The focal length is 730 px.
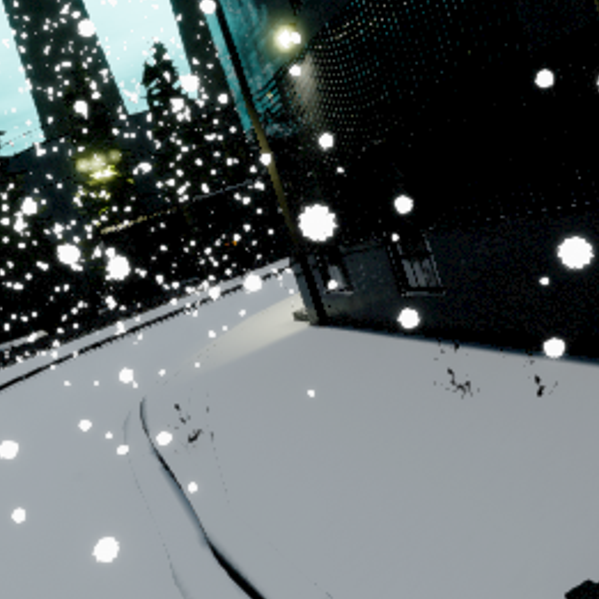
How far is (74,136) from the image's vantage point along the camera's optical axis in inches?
1904

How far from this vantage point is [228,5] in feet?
49.0

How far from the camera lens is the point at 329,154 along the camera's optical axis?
12940 mm

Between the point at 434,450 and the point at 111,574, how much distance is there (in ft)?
11.6

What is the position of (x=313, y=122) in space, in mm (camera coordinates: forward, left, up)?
(13088, -274, 3206)

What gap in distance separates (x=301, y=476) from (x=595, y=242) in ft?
12.8

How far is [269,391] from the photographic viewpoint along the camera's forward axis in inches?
470

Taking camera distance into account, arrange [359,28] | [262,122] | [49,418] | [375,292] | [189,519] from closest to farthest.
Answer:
[189,519] → [359,28] → [375,292] → [262,122] → [49,418]

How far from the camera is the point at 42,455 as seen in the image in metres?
14.3

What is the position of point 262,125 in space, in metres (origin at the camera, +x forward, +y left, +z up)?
(15.59, 0.75, 3.76)

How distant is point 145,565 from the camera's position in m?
7.61

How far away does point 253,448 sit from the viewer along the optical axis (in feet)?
30.4

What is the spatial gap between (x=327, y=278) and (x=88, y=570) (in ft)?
28.7

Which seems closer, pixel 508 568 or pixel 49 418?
pixel 508 568

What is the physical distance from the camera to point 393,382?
32.9 feet

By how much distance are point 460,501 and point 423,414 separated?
2391mm

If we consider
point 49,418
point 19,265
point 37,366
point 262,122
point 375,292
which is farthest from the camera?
point 19,265

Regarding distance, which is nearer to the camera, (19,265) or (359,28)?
(359,28)

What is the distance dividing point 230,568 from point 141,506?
3463 mm

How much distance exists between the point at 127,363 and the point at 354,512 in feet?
58.5

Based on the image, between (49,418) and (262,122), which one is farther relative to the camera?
(49,418)

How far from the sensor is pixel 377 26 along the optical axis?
9.92m

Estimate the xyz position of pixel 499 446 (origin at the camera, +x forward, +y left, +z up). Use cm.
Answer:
(678, -186, -134)
